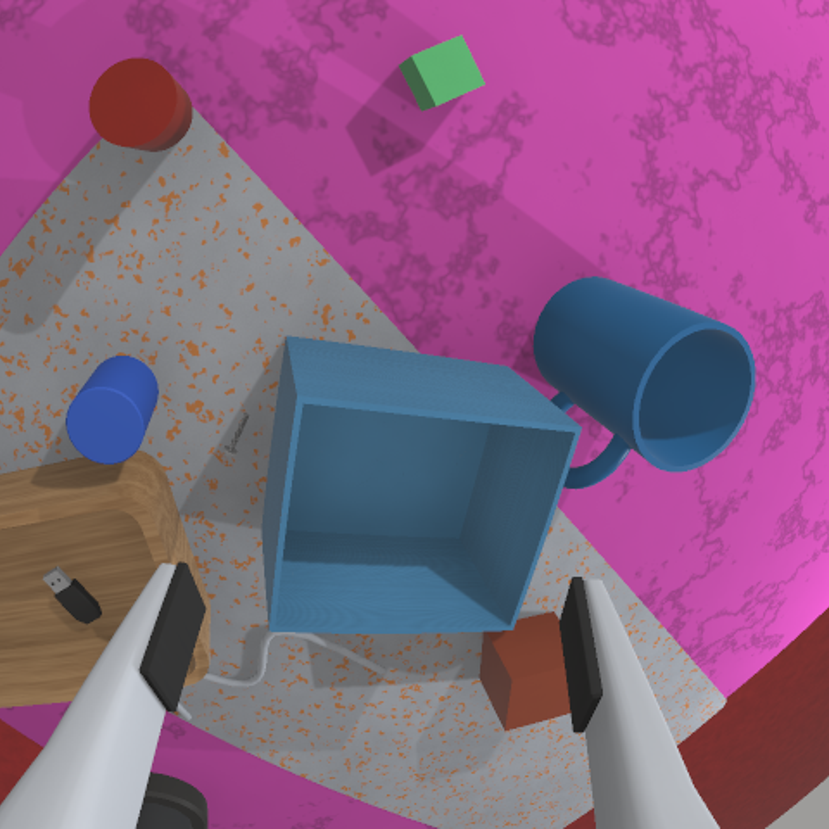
(1) gap between jaw tips and the bin at pixel (406,491)? Answer in a sentence.
Solution: Distance from the claw tips to the bin at pixel (406,491) is estimated at 22.7 centimetres.
(2) Relative to the gripper, is the USB stick at pixel (73,596) on the left? (Y/N)
Solution: Y
(3) Which one is the hand closer to, point (49,320) or the cylinder at pixel (140,106)? Answer in a sentence.
Solution: Considering point (49,320) and the cylinder at pixel (140,106), the one nearest the gripper tips turns out to be the cylinder at pixel (140,106).
(4) Compared with the jaws, is the bolt at pixel (230,448) on the left or the right? Answer in a sentence.
Solution: Relative to the end effector, the bolt at pixel (230,448) falls on the left.
(5) What's the sideways correction so the jaws line up with the mug at pixel (615,360)? Answer in a sentence.
Solution: Relative to the jaws, the side-to-side position of the mug at pixel (615,360) is 8.2 centimetres to the right.
